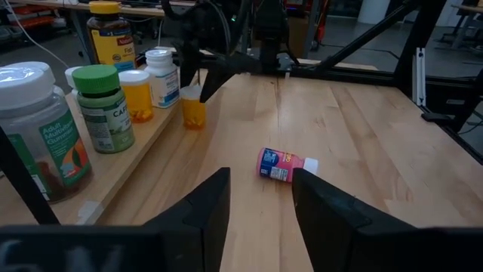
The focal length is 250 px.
lateral gap to the green-capped bottle at pixel (106,106) (cm; count right as positive)	-16
lateral correction for the large white-capped jar	left
the small bottle at pixel (193,110) left-right relation to gripper	left
